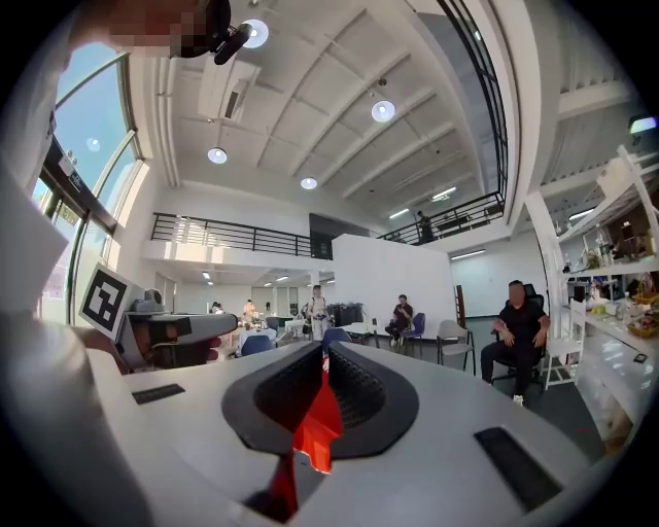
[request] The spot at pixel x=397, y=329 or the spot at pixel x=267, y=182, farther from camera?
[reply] spot at pixel x=267, y=182
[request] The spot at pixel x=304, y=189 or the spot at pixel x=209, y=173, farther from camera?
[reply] spot at pixel x=304, y=189
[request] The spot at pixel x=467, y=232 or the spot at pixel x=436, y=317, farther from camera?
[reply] spot at pixel x=467, y=232
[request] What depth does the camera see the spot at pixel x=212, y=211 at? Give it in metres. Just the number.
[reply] 3.94
